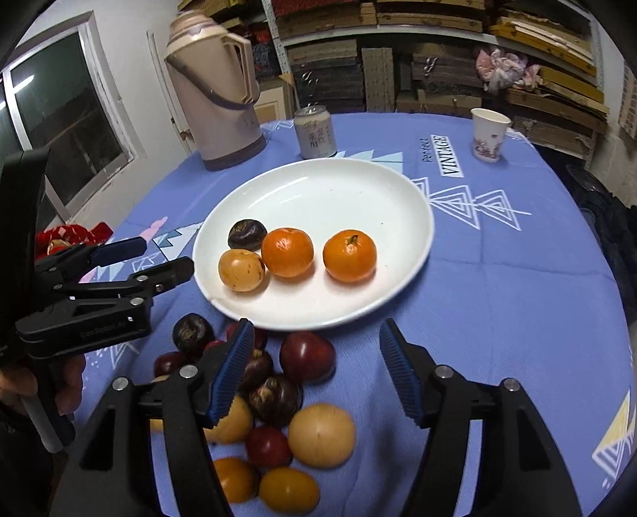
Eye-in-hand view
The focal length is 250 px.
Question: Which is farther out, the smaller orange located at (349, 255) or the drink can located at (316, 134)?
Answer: The drink can

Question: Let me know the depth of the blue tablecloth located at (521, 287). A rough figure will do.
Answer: 18 centimetres

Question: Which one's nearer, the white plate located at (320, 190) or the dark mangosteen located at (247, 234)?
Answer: The dark mangosteen

